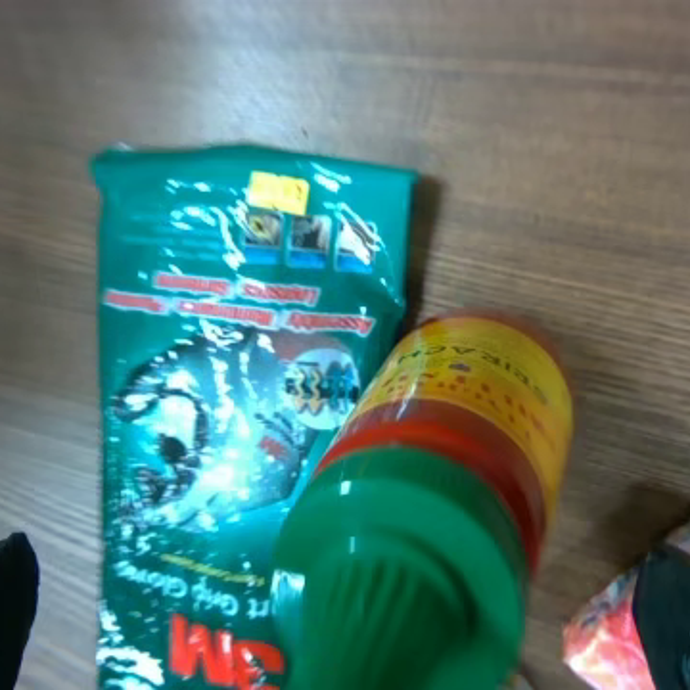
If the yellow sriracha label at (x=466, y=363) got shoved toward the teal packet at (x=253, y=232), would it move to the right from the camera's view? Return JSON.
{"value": "no"}

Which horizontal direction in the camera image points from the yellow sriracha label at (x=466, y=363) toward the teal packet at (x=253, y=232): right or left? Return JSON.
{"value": "left"}

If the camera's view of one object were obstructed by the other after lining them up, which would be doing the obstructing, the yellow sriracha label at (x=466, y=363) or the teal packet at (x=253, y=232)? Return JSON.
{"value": "the yellow sriracha label"}

